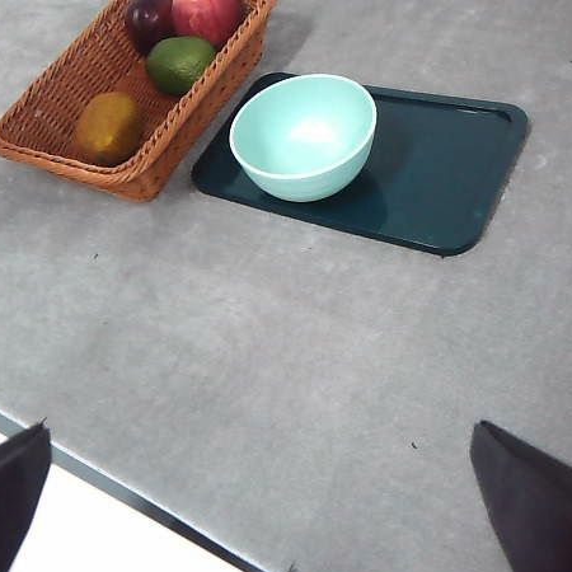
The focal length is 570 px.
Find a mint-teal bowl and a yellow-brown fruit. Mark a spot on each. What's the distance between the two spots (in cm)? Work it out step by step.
Mint-teal bowl: at (301, 135), depth ≈ 51.5 cm
Yellow-brown fruit: at (108, 125), depth ≈ 53.9 cm
Offset in the image plane ≈ 18.0 cm
Depth offset = 53.9 − 51.5 = 2.4 cm
Straight-line distance = √(offset in the image plane² + depth offset²) = √(18.0² + 2.4²) = 18.2 cm
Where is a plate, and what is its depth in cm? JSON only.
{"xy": [441, 167], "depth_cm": 47.7}
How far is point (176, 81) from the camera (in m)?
0.568
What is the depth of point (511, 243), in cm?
42.7
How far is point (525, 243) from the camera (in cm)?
42.4
